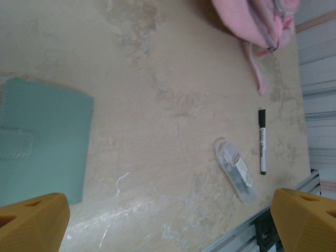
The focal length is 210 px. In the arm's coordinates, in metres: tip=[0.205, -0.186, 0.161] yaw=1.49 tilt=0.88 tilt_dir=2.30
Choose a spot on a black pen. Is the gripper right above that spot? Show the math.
Black pen: pixel (261, 142)
Going straight down, the gripper lands at: (81, 177)
Error right in the picture ≈ 0.379 m
Error up in the picture ≈ 0.046 m
Picture right, in the arm's axes = (cos(yaw), sin(yaw)) = (cos(1.49), sin(1.49)) = (0.081, 0.997)
Picture up, in the arm's axes = (-sin(yaw), cos(yaw)) = (-0.997, 0.081)
Move = error right * picture right + error up * picture up = 0.379 * (0.081, 0.997) + 0.046 * (-0.997, 0.081) = (-0.015, 0.382) m
Goal = tip + move = (0.205, -0.186) + (-0.015, 0.382) = (0.190, 0.196) m
Distance to move = sqrt((-0.015)^2 + 0.382^2) = 0.382 m
Lined up (within 0.02 m)? 0.382 >= 0.02, so no
